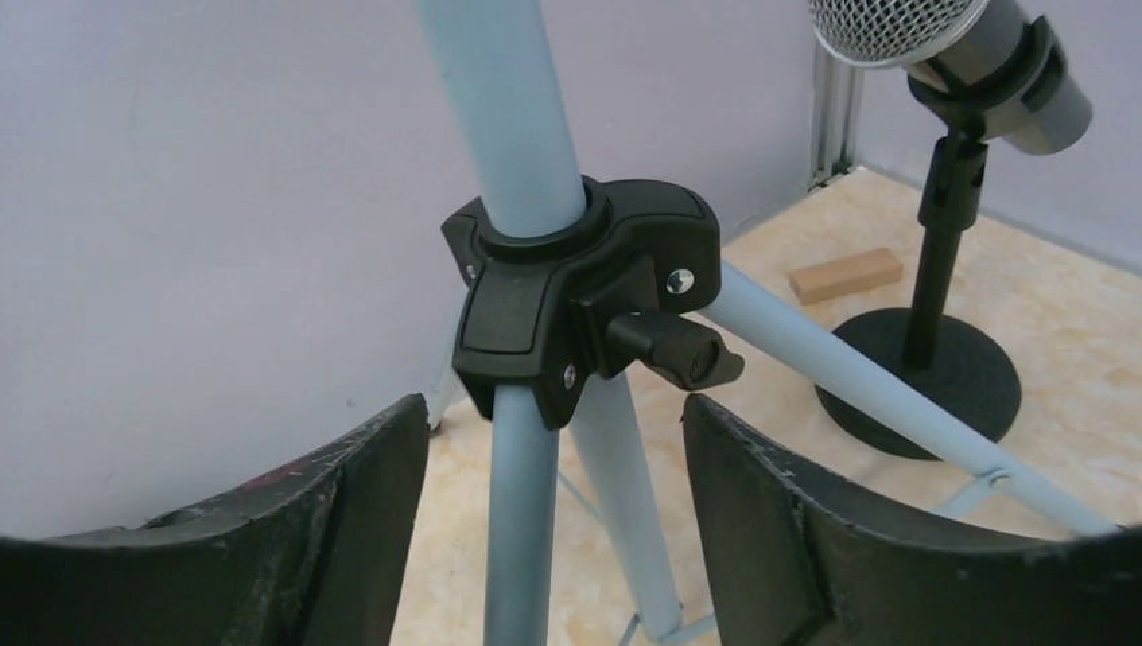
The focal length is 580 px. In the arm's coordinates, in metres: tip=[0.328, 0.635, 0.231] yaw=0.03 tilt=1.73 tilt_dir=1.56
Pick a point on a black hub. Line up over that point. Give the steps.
Black hub: at (539, 310)
Spot straight below the gripper: (555, 407)
Error right in the picture ≈ 0.007 m (measured in the arm's xy plane; from this camera angle, the point appears left of the landing spot)
Error up in the picture ≈ -0.022 m (measured in the arm's xy plane; from this camera angle, the point appears above the landing spot)
Picture right, in the arm's axes = (cos(yaw), sin(yaw)) = (cos(0.03), sin(0.03)) = (1.000, 0.030)
Picture up, in the arm's axes = (-sin(yaw), cos(yaw)) = (-0.030, 1.000)
Move = error right · picture right + error up · picture up = 0.007 · (1.000, 0.030) + (-0.022) · (-0.030, 1.000) = (0.008, -0.022) m
Goal = tip + move = (0.328, 0.635) + (0.008, -0.022) = (0.336, 0.613) m
Distance to move = √(0.008² + (-0.022)²) = 0.023 m
Lined up before the move (within 0.02 m)? 0.023 ≥ 0.02, so no
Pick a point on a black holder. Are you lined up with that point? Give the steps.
Black holder: at (929, 377)
Spot straight below the gripper: (555, 407)
Error right in the picture ≈ 0.189 m
Error up in the picture ≈ 0.142 m
Picture right, in the arm's axes = (cos(yaw), sin(yaw)) = (cos(0.03), sin(0.03)) = (1.000, 0.030)
Picture up, in the arm's axes = (-sin(yaw), cos(yaw)) = (-0.030, 1.000)
Move = error right · picture right + error up · picture up = 0.189 · (1.000, 0.030) + 0.142 · (-0.030, 1.000) = (0.185, 0.148) m
Goal = tip + move = (0.328, 0.635) + (0.185, 0.148) = (0.513, 0.783) m
Distance to move = √(0.185² + 0.148²) = 0.237 m
Lined up (within 0.02 m)? 0.237 ≥ 0.02, so no
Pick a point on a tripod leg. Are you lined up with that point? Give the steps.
Tripod leg: at (523, 539)
Spot straight below the gripper: (555, 407)
Error right in the picture ≈ -0.003 m
Error up in the picture ≈ -0.044 m
Picture right, in the arm's axes = (cos(yaw), sin(yaw)) = (cos(0.03), sin(0.03)) = (1.000, 0.030)
Picture up, in the arm's axes = (-sin(yaw), cos(yaw)) = (-0.030, 1.000)
Move = error right · picture right + error up · picture up = -0.003 · (1.000, 0.030) + (-0.044) · (-0.030, 1.000) = (-0.002, -0.044) m
Goal = tip + move = (0.328, 0.635) + (-0.002, -0.044) = (0.326, 0.591) m
Distance to move = √((-0.002)² + (-0.044)²) = 0.044 m
Lined up (within 0.02 m)? 0.044 ≥ 0.02, so no
